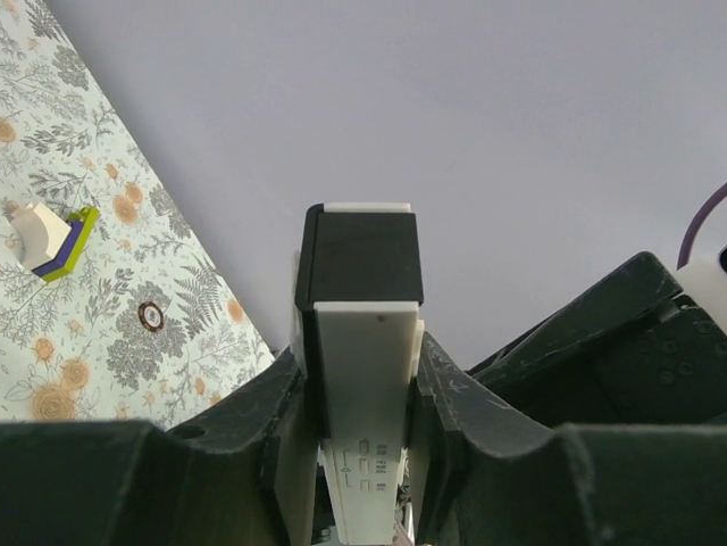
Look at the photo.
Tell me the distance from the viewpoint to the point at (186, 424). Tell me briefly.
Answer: The camera is separated from the point at (186, 424) by 7.6 centimetres.
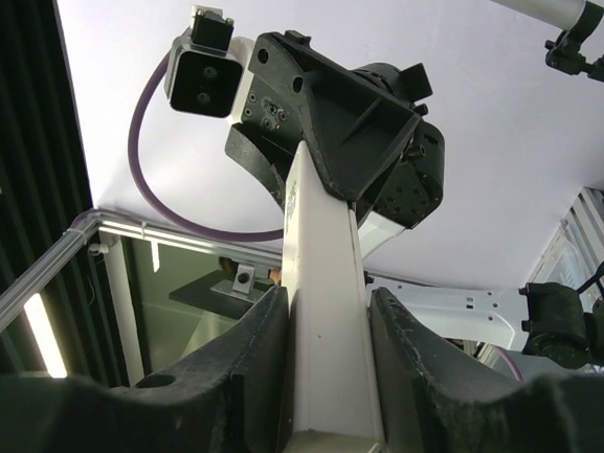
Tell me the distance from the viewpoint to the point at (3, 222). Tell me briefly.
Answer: The camera is separated from the point at (3, 222) by 236.8 centimetres.
